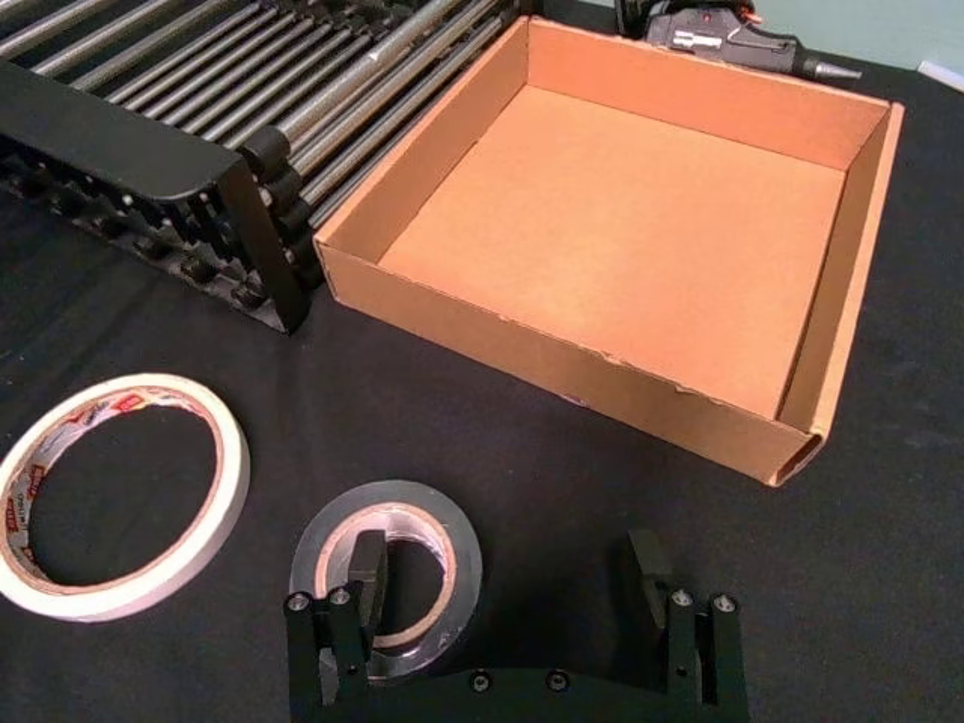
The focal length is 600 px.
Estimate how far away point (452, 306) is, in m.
0.23
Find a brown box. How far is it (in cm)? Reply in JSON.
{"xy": [630, 225], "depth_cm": 29.4}
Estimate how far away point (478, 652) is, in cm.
18.9
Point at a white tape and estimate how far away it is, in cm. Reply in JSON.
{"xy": [24, 586], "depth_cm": 19.6}
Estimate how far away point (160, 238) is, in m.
0.28
